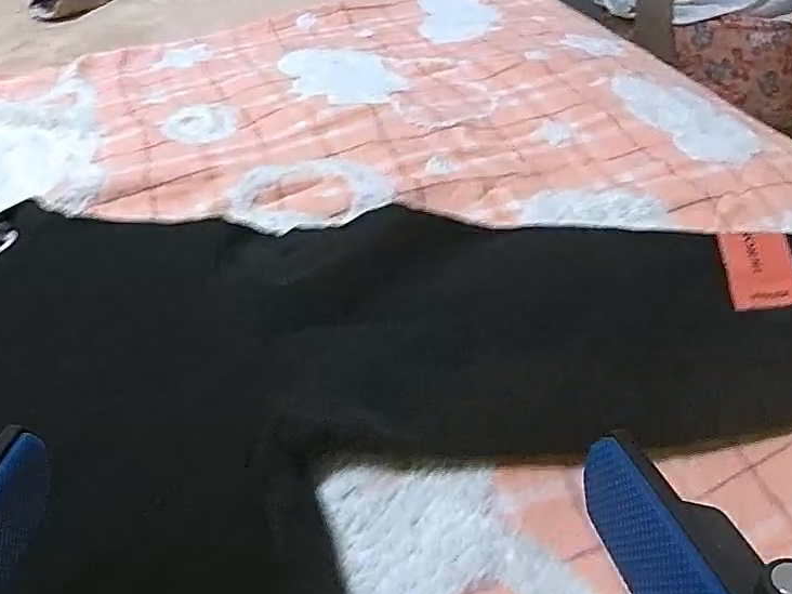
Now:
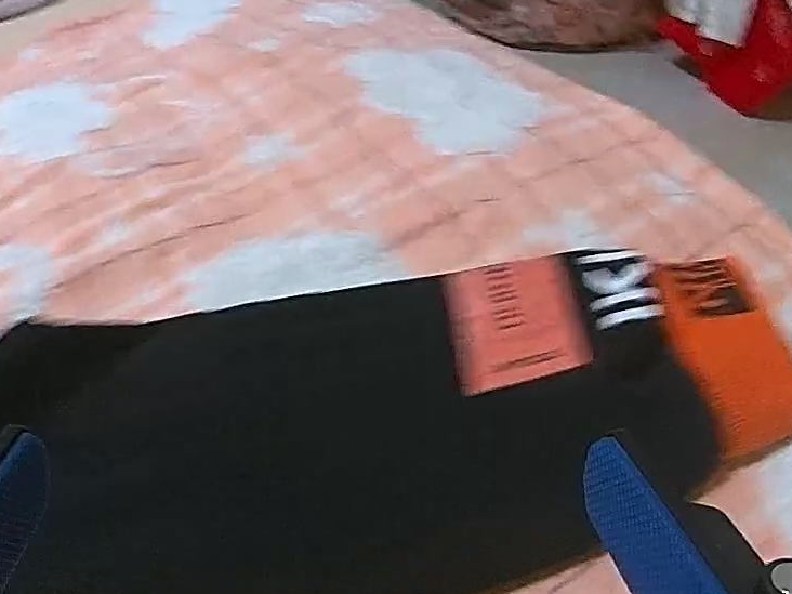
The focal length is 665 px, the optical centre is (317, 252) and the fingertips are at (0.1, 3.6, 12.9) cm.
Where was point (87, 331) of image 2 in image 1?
[449, 224]
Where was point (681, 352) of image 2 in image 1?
out of view
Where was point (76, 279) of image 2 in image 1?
[411, 192]
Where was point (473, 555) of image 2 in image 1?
[743, 407]
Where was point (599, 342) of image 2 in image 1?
out of view
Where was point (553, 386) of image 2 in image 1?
[782, 314]
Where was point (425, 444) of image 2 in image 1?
[710, 334]
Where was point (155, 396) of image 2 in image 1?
[512, 275]
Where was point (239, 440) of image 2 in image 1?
[584, 311]
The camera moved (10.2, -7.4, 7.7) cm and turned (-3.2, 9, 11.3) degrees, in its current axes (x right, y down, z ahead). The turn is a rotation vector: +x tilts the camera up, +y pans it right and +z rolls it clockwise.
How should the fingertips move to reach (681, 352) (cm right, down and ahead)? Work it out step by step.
Same point in image 1: out of view, so can't triangulate
Estimated depth ≈ 20.5 cm
Right of the camera ≈ 12.7 cm
Down from the camera ≈ 3.5 cm
From the fingertips = (right, down, depth) - fingertips = (12.7, 3.5, 20.5) - (0.1, 3.6, 12.9) = (12.6, -0.1, 7.6) cm
Would the fingertips close on that exact spot? no
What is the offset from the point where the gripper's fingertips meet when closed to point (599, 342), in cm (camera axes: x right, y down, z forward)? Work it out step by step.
Same point in image 1: out of view, so can't triangulate
Estimated depth ≈ 21.9 cm
Right of the camera ≈ 10.0 cm
Down from the camera ≈ 3.2 cm
From the fingertips = (right, down, depth) - fingertips = (10.0, 3.2, 21.9) - (0.1, 3.6, 12.9) = (9.9, -0.4, 9.0) cm
Would the fingertips close on that exact spot? no
